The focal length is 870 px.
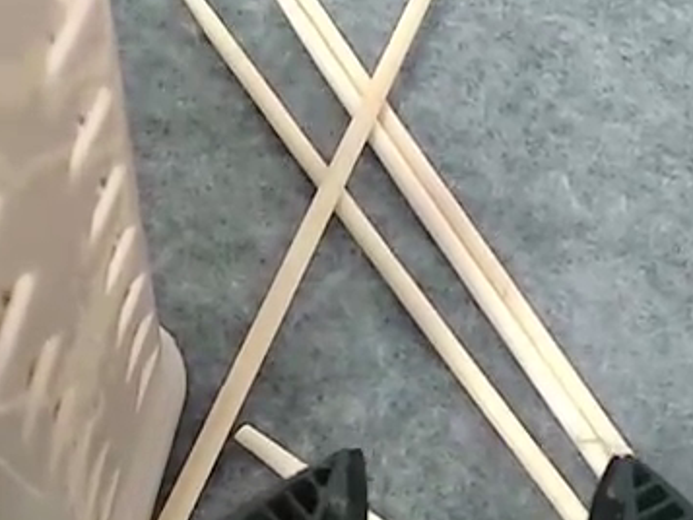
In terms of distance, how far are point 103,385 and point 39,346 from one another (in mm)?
37

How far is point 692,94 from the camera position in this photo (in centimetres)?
27.7

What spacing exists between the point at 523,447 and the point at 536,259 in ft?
0.191

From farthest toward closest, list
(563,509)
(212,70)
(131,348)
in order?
(212,70), (563,509), (131,348)

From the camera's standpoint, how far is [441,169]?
0.254 metres

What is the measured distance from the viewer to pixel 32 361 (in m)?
0.113

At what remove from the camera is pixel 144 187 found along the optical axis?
0.242 m

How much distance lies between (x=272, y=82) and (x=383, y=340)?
88mm

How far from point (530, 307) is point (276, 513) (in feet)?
0.422

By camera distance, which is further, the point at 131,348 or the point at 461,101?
the point at 461,101

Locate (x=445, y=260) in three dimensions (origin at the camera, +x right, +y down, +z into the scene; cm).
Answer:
(2.7, 0.0, 23.7)

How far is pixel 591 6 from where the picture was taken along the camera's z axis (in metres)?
0.293

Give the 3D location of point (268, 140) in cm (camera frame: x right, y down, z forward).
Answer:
(-2.1, -3.3, 25.3)

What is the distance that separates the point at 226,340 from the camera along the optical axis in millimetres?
221

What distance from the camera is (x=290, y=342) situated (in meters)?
0.221

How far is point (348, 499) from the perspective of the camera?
0.402ft

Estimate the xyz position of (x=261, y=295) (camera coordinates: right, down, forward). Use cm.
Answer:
(-2.2, 0.9, 22.8)

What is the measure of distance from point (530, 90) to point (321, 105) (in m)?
0.066

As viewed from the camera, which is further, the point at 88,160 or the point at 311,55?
the point at 311,55

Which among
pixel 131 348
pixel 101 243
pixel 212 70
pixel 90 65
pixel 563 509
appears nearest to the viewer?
pixel 90 65

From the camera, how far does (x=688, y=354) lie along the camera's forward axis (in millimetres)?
230
